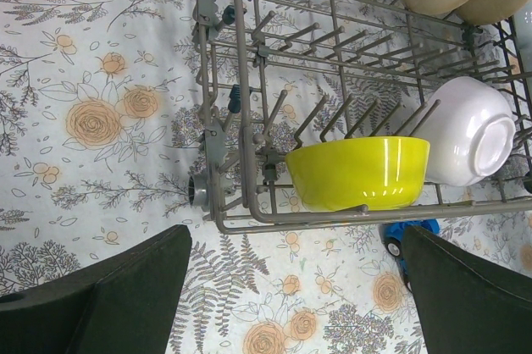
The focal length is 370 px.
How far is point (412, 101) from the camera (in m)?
0.463
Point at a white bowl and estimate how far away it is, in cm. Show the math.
Position in the image: (467, 129)
Endpoints: (447, 184), (485, 84)
Size in the image = √((485 - 447)² + (184 - 84)²) = 107 px
Physical size ≈ 9.6 cm
Distance from the camera = focal length × physical size / size in the image = 370 × 9.6 / 107 = 33.2 cm
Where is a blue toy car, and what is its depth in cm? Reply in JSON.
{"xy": [392, 234], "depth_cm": 39.1}
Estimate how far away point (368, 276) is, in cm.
38.6
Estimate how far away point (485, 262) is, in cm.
10.0
